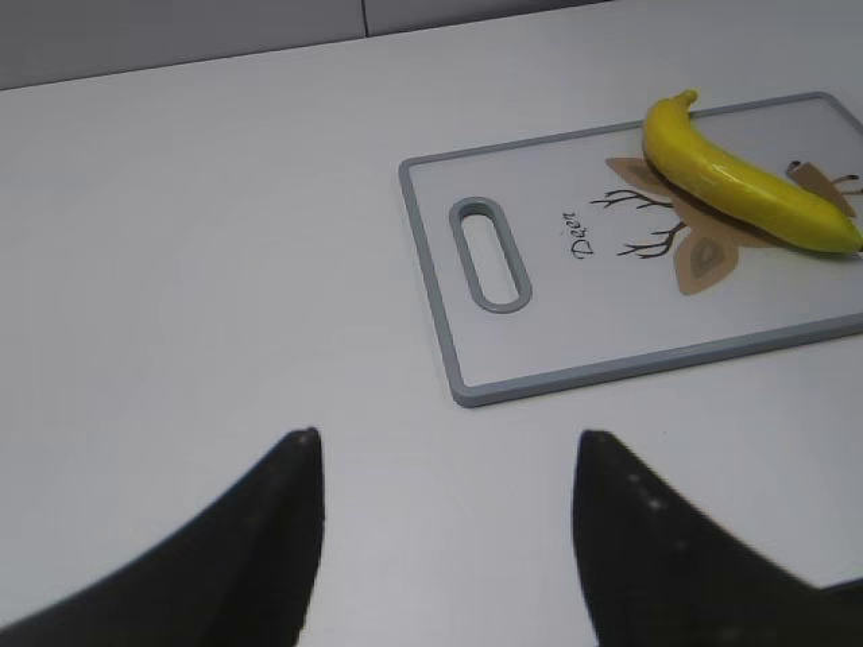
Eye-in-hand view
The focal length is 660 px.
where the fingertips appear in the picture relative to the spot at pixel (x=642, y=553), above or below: above
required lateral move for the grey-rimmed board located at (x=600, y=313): right
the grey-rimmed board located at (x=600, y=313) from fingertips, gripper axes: 3.9 inches to the right / 3.1 inches down / 11.3 inches forward
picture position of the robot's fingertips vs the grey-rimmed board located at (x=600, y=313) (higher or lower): lower
